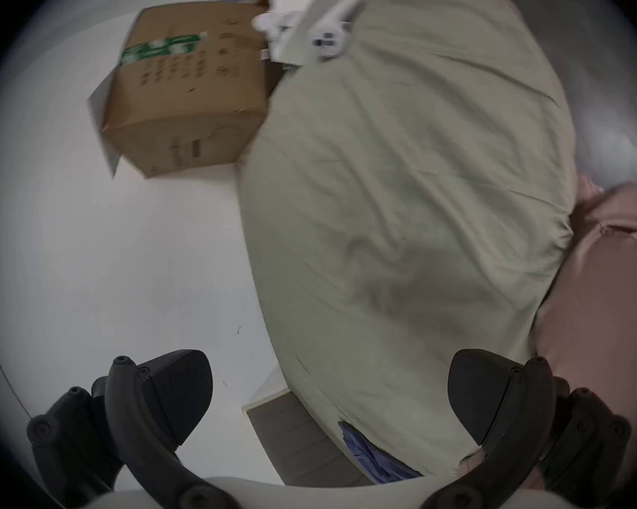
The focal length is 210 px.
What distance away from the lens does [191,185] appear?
0.947 metres

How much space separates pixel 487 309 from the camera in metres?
0.168

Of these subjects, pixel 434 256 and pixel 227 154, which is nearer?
pixel 434 256

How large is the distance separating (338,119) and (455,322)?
30.9 centimetres

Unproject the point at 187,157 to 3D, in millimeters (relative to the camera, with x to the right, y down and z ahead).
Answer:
(-560, -410, 735)

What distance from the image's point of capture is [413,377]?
28.2cm

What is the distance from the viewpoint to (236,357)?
1160 mm

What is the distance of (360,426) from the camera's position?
0.520 m

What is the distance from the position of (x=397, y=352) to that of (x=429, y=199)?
9.44 inches

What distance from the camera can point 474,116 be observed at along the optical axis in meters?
0.129

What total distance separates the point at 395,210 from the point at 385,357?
0.251 meters

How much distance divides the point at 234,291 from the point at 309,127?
1.023 m

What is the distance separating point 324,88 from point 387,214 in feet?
0.724

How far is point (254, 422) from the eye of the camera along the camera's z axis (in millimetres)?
1063

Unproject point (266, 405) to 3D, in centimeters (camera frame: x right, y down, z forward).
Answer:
(-36.5, 103.3, 119.7)

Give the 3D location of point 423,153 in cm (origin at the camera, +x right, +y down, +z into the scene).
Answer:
(10.7, -10.4, 18.5)

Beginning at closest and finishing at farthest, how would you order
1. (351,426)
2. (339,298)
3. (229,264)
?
(339,298)
(351,426)
(229,264)

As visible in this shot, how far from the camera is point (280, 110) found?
38.6 centimetres

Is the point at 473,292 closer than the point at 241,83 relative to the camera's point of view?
Yes

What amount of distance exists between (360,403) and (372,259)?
42.6 centimetres

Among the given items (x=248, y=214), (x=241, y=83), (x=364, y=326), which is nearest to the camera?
(x=364, y=326)

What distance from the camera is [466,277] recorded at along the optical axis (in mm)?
184

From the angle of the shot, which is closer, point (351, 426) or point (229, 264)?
point (351, 426)
